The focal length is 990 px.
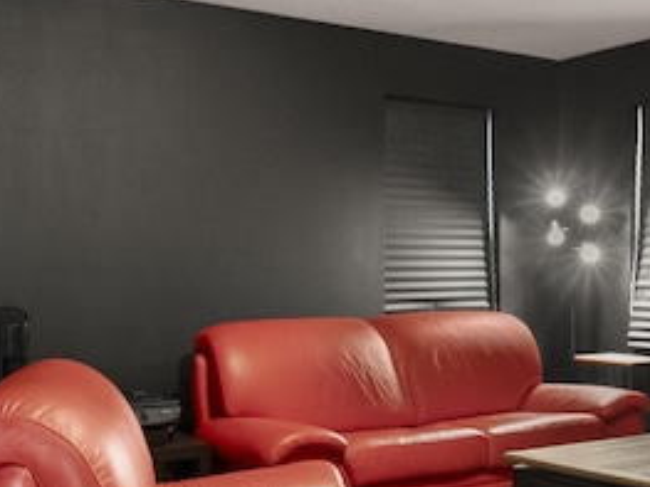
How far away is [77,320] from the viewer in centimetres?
476

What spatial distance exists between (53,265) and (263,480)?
2.20 meters

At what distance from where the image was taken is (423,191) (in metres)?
6.11

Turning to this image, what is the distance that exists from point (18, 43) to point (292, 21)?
1.60 meters

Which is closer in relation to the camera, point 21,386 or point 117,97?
point 21,386

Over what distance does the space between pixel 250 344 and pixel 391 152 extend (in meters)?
1.77

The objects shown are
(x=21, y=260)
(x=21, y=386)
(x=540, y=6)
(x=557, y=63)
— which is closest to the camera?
(x=21, y=386)

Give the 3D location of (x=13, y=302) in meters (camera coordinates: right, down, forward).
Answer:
(-1.46, 0.28, 4.58)

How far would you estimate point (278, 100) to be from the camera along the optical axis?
18.0ft

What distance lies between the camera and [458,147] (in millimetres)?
6318

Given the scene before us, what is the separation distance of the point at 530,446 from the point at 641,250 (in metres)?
2.12

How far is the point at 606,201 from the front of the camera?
645 cm

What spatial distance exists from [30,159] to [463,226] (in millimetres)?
2810

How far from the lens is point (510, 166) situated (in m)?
6.51

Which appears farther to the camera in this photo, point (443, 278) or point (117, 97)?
point (443, 278)

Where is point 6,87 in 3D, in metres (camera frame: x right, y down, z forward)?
(-1.50, -0.73, 4.62)

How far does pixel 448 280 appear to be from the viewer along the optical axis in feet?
20.3

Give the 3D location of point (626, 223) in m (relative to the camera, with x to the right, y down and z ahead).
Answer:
(1.91, -0.12, 6.31)

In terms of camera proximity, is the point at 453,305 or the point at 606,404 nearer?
the point at 606,404

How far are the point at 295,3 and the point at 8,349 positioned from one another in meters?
2.41

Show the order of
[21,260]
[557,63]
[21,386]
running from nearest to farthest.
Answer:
[21,386] < [21,260] < [557,63]

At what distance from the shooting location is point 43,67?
4735mm

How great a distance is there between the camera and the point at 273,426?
425 cm
